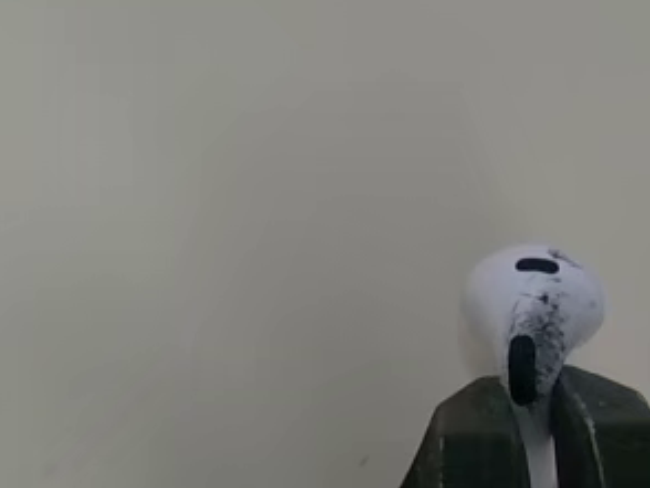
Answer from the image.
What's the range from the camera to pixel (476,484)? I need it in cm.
The camera is 6.9 cm from pixel (476,484).
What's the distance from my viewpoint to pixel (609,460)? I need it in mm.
That's 71 mm.
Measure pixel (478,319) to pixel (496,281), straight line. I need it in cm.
Straight line: 0.6 cm.
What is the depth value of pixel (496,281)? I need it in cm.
About 9.5 cm from the camera.
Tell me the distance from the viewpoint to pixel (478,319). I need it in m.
About 0.098 m from the camera.
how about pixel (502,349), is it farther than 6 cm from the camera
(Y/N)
Y.
